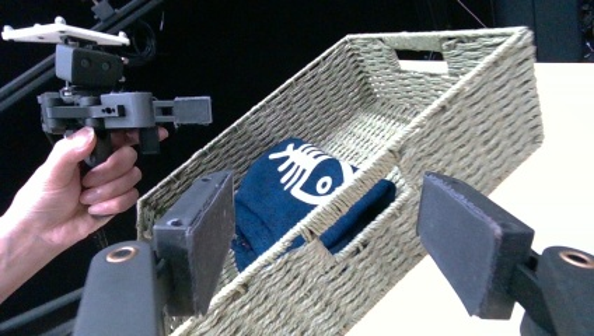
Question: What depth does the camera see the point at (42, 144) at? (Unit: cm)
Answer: It's roughly 79.7 cm from the lens.

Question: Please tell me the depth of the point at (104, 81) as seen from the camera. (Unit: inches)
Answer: The camera is 11.1 in from the point at (104, 81).

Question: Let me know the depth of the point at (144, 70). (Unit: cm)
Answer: The depth is 89.0 cm.

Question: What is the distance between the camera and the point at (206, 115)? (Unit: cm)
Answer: Somewhere near 27.4 cm.

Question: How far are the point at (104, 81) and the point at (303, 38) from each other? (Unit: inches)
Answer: Around 34.9 in.

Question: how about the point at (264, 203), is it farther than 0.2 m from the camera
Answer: Yes

